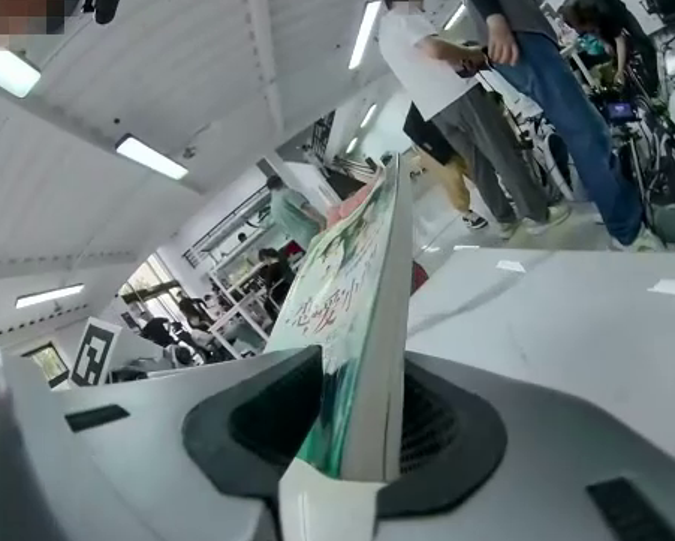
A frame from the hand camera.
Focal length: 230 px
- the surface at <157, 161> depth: 1.94 m.
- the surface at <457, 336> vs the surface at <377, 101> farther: The surface at <377, 101>.
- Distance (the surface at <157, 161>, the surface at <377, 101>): 5.05 m.
